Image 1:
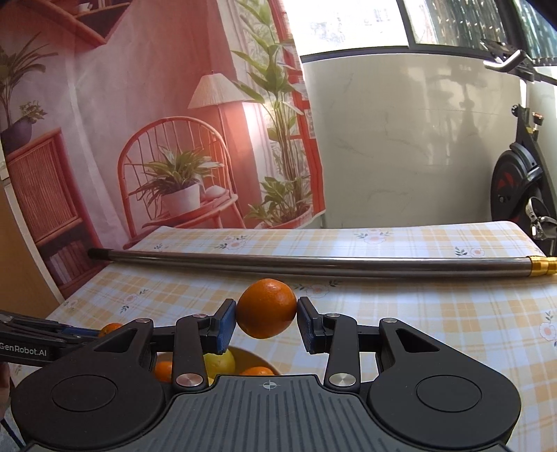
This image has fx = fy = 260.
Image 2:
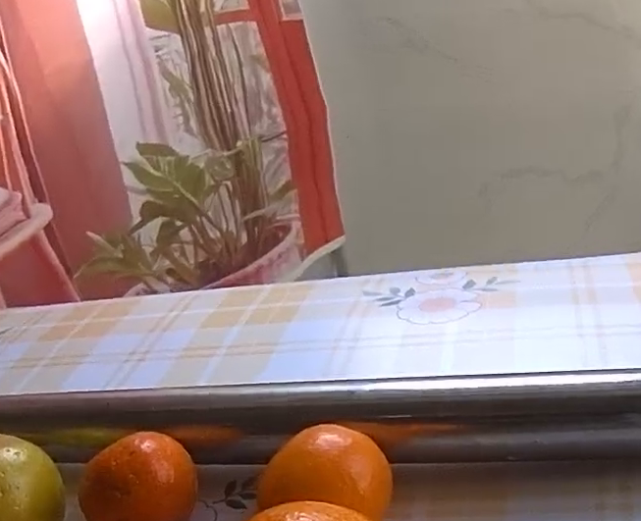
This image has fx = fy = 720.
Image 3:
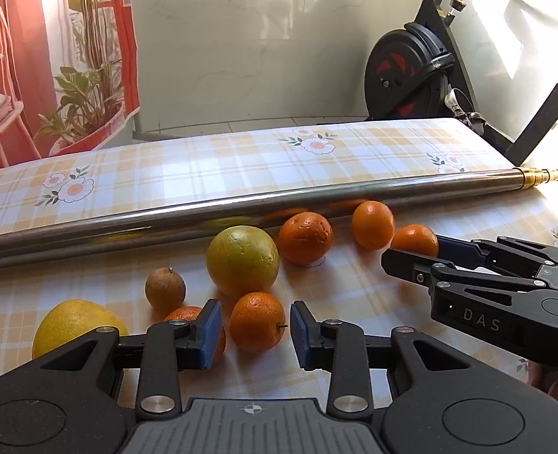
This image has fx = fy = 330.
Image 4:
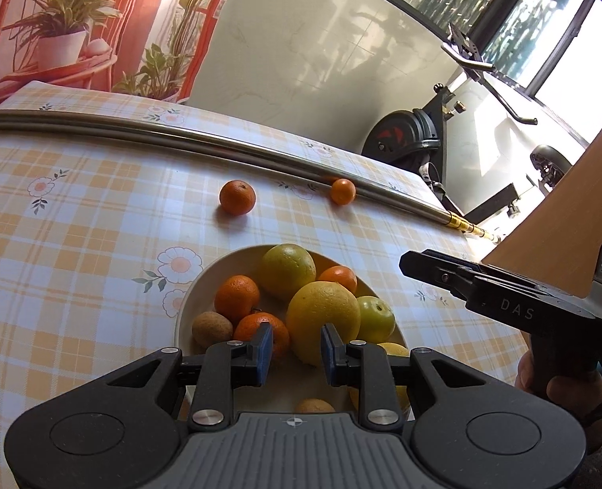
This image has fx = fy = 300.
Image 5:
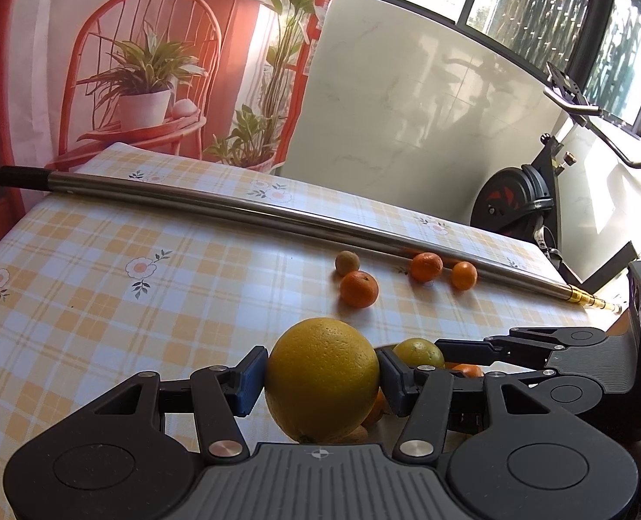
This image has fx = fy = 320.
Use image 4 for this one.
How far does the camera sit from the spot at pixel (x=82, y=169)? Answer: 9.8 in.
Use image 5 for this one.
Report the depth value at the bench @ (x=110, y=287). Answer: 9.8 in.
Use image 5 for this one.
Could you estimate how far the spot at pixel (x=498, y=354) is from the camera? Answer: 8.1 in.
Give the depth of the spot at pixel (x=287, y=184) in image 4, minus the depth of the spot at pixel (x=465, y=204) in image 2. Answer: -36.5 in.
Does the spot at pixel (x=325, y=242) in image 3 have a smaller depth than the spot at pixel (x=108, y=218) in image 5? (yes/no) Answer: Yes.
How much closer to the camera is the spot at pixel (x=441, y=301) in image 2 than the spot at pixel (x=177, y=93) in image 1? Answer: 15.1 in.
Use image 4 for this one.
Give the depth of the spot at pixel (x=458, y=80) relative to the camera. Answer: 40.2 in.
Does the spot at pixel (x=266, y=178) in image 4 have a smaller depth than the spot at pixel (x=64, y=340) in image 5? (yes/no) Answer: No.
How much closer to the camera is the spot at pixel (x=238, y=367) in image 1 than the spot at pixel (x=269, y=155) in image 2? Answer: 34.1 in.
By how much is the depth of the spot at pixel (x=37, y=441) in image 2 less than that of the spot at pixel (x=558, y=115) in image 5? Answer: 38.3 in.
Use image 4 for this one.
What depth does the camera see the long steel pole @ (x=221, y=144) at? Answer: 13.7 in.
